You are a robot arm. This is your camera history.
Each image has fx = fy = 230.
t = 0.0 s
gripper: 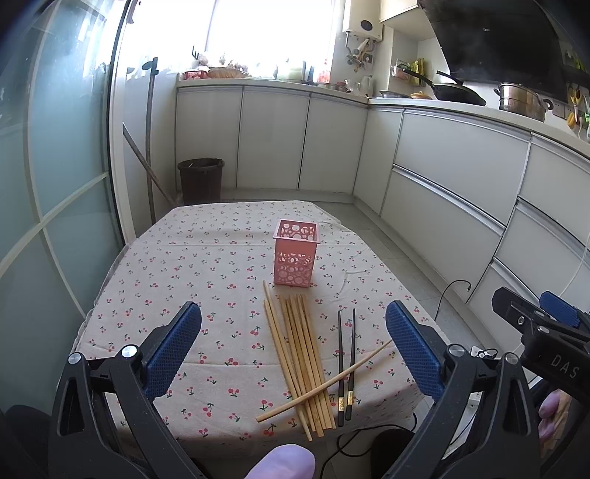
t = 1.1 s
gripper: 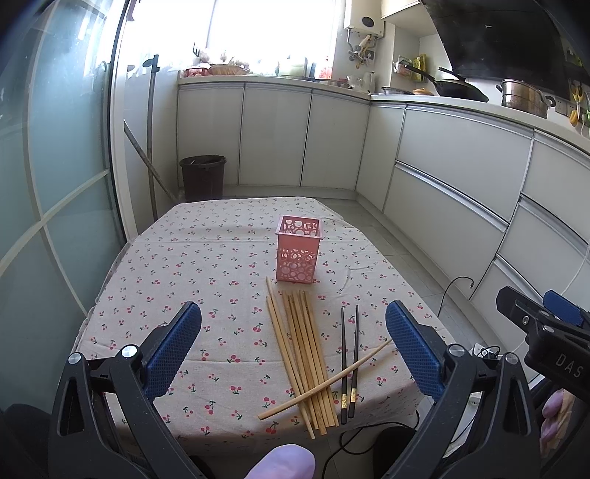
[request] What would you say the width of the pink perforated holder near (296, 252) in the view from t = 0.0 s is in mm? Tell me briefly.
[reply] I'd estimate 69 mm.
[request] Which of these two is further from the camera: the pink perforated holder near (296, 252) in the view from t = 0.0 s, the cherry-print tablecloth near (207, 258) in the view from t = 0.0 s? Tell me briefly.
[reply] The cherry-print tablecloth is farther.
